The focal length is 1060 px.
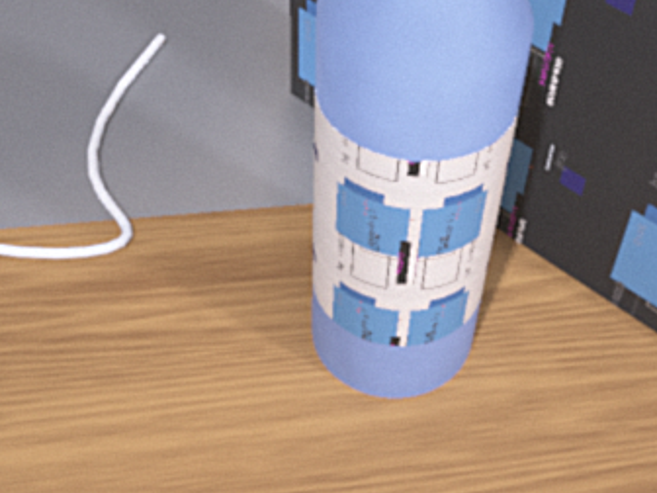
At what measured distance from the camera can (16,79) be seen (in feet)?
2.020

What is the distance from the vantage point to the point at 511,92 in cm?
36.0

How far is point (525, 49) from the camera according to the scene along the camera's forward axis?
35.1 centimetres

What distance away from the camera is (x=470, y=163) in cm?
37.3

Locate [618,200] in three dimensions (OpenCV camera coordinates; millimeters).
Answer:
(132, -21, 471)

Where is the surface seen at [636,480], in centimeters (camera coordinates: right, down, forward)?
(13.3, 10.1, 45.4)

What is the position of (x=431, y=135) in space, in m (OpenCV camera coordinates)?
(0.035, -0.037, 0.357)

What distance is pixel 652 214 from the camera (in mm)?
461

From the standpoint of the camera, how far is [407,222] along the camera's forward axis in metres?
0.390

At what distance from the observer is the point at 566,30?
436 millimetres

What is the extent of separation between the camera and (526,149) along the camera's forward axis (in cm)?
49.6

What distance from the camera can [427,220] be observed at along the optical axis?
1.278 ft
